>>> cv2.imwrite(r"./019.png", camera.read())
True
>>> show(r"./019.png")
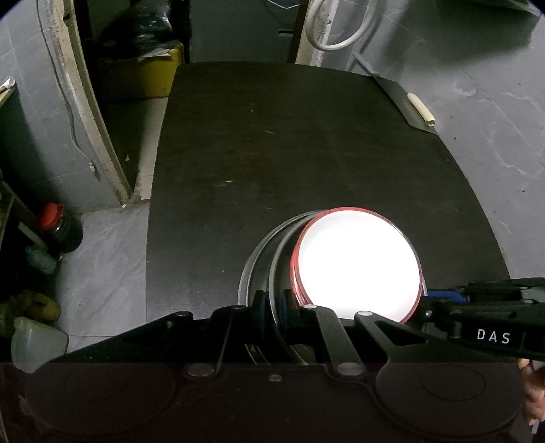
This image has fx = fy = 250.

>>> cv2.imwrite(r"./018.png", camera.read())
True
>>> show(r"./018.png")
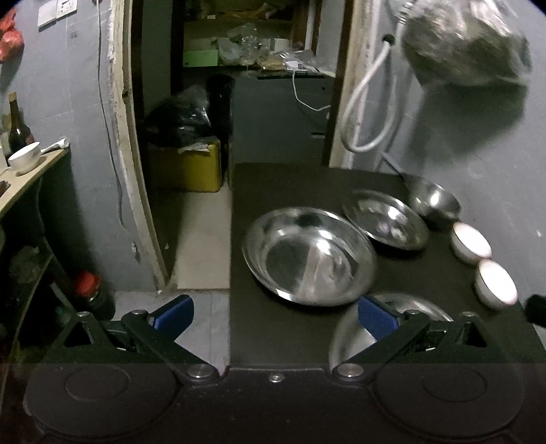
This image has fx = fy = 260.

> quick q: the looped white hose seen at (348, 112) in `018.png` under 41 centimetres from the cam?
No.
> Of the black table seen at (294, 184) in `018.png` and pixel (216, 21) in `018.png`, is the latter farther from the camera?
Yes.
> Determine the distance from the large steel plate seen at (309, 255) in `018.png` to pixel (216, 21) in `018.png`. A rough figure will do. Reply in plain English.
The large steel plate seen at (309, 255) in `018.png` and pixel (216, 21) in `018.png` are 191 centimetres apart.
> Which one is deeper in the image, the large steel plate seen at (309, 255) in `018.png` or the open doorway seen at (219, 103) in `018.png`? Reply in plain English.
Out of the open doorway seen at (219, 103) in `018.png` and the large steel plate seen at (309, 255) in `018.png`, the one further from the camera is the open doorway.
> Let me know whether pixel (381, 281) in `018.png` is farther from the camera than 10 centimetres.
Yes.
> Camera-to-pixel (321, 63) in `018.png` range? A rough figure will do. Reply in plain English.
The scene depth at pixel (321, 63) in `018.png` is 107 centimetres.
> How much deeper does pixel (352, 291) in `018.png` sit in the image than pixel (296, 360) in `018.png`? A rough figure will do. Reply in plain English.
Subtracting the depth of pixel (296, 360) in `018.png` from that of pixel (352, 291) in `018.png` gives 5 centimetres.
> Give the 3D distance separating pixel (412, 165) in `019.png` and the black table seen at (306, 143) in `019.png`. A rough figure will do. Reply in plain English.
Measured point to point, pixel (412, 165) in `019.png` and the black table seen at (306, 143) in `019.png` are 17 centimetres apart.
